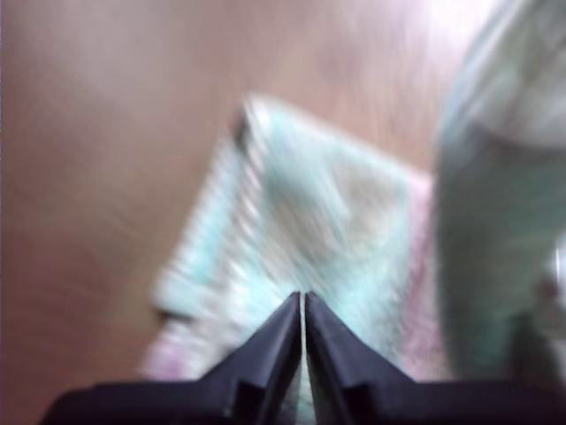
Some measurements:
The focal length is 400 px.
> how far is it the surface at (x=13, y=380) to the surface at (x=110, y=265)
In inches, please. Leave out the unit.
1.7
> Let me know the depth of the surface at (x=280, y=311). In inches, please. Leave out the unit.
4.5
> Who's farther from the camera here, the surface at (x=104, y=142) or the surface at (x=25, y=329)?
surface at (x=104, y=142)
